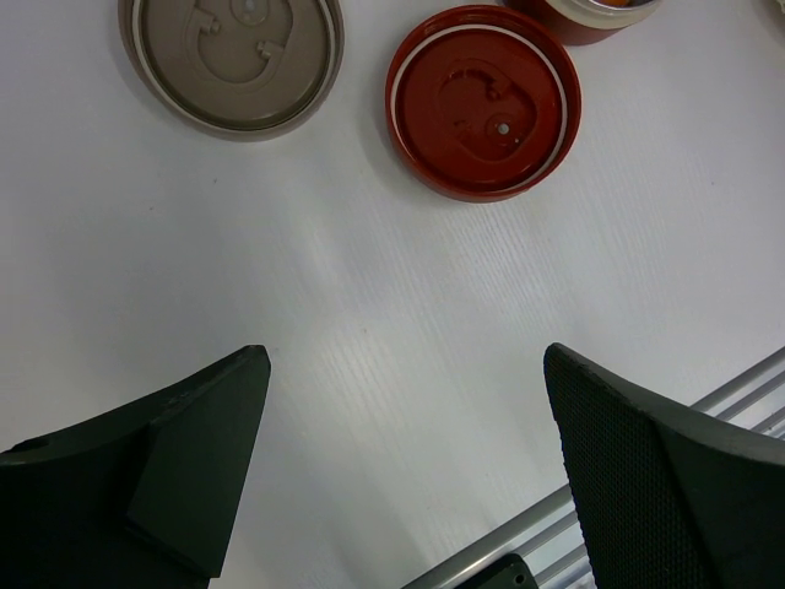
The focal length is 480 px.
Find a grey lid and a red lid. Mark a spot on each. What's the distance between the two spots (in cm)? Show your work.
Grey lid: pixel (243, 66), depth ≈ 26.9 cm
Red lid: pixel (483, 91), depth ≈ 29.4 cm
Gap across the image ≈ 14.0 cm
Depth gap = 29.4 − 26.9 = 2.5 cm
Distance = √(gap across the image² + depth gap²) = √(14.0² + 2.5²) = 14.2 cm
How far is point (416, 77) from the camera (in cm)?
28.8
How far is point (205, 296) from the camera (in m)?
0.283
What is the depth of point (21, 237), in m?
0.257
